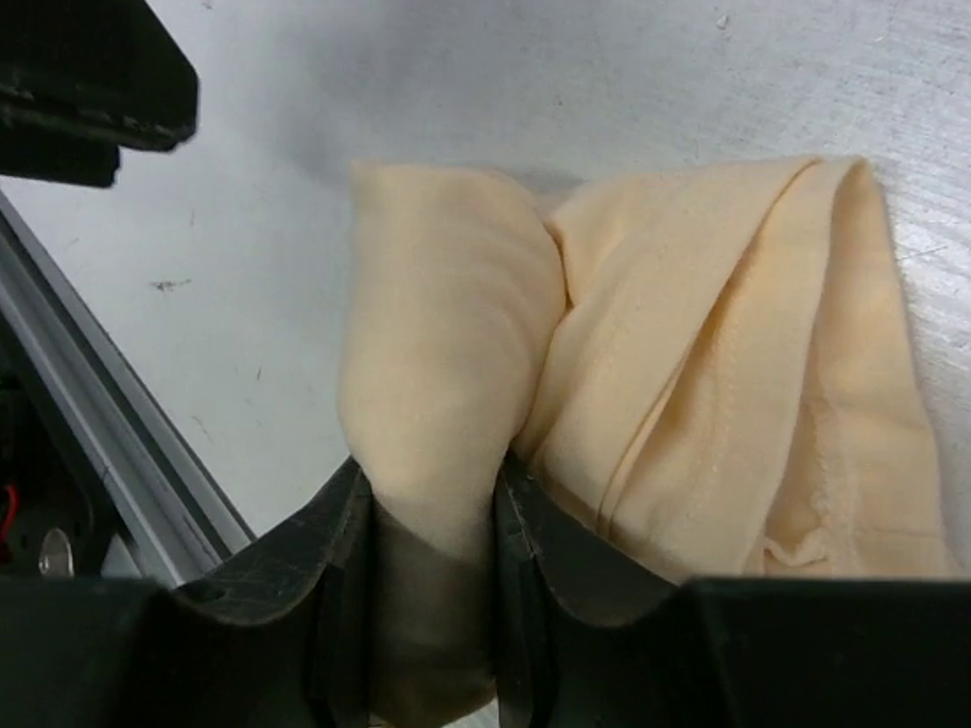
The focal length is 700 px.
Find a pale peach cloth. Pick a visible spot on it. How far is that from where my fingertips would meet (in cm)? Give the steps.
Where the fingertips would meet: pixel (425, 455), depth ~ 14.9 cm
Pale peach cloth: pixel (682, 339), depth ~ 11.7 cm
Ahead = object depth - fingertip depth = 11.7 - 14.9 = -3.2 cm
Right of the fingertips ~ 4.4 cm
Down from the fingertips ~ -2.4 cm
Distance = sqrt(ahead**2 + right**2 + down**2) = sqrt((-3.2)**2 + 4.4**2 + (-2.4)**2) = 5.9 cm
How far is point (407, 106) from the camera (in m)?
0.184
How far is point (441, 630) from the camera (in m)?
0.111
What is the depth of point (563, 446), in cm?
12.7
